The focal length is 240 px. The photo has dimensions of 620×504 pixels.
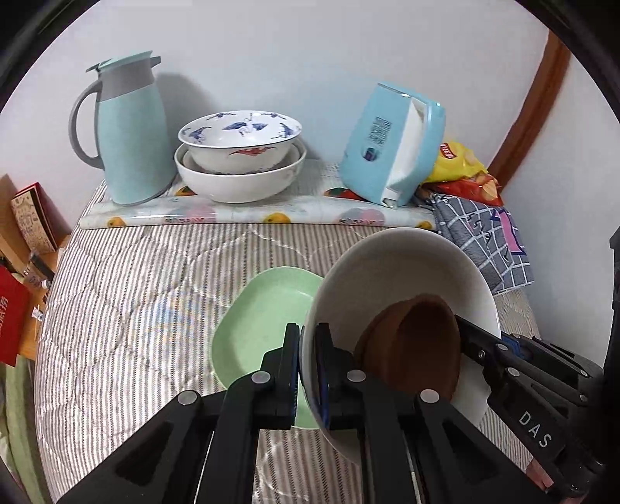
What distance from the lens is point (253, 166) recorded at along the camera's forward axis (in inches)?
10.84

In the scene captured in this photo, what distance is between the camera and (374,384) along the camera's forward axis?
7.3 cm

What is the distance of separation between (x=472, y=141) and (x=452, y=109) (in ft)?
0.416

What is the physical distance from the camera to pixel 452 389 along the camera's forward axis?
10.5cm

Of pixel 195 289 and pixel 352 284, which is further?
pixel 195 289

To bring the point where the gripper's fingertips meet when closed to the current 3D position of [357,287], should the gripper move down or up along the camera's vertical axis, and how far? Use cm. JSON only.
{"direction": "up", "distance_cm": 2.6}

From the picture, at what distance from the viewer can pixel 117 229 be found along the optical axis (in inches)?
10.85

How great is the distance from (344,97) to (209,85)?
245 mm

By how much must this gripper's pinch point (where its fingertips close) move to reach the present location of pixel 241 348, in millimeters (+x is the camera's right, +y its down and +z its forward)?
(-63, 42, 86)

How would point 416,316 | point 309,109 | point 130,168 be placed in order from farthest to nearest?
point 309,109, point 130,168, point 416,316

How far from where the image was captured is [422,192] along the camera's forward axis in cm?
41.5

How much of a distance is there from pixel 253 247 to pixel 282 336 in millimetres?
126

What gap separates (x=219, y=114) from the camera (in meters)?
0.325

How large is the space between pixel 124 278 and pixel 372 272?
0.295 meters

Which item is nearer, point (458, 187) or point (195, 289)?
point (195, 289)

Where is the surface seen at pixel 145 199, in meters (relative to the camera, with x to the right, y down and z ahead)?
(-0.258, -0.112, 0.306)

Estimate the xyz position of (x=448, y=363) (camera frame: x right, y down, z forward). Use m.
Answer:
(0.081, 0.054, 0.111)

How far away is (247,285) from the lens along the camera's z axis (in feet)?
0.744

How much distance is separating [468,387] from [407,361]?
52mm

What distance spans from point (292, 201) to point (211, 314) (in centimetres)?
19.5

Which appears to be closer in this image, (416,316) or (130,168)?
(416,316)

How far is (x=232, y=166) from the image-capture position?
26.5 cm

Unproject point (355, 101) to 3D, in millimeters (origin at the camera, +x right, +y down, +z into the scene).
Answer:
(94, -320, 364)

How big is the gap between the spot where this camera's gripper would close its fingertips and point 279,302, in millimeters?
121

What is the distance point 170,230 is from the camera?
294mm

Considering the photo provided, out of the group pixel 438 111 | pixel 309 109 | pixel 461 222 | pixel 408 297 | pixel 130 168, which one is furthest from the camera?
pixel 309 109

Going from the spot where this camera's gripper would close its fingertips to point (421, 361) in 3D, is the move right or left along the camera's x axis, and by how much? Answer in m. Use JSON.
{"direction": "right", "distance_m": 0.064}
